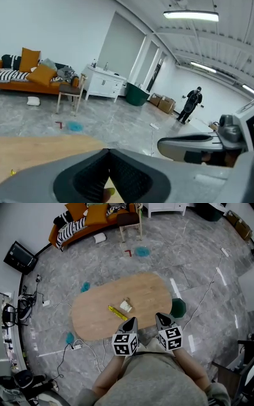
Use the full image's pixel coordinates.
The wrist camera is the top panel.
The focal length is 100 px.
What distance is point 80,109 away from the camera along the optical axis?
1.67m

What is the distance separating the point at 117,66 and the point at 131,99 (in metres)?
1.19

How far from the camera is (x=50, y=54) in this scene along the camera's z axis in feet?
5.00

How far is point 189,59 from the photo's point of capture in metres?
4.33

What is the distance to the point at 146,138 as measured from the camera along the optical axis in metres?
1.76

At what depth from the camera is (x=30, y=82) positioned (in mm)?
1052

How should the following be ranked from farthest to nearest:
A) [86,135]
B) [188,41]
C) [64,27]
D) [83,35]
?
[188,41], [83,35], [64,27], [86,135]

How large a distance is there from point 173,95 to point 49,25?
615.2 centimetres

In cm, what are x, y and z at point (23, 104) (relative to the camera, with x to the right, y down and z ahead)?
(-159.7, 4.3, 98.4)

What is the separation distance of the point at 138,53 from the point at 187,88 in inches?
139.42

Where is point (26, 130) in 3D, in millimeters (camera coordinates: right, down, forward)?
(-1121, 340, 713)

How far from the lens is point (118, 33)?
2.46 meters

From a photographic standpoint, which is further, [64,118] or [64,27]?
[64,27]

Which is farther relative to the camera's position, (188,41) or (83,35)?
(188,41)

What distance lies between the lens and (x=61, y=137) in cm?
48.8

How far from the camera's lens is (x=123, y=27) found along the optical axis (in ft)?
8.07

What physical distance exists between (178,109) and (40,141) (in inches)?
237.02
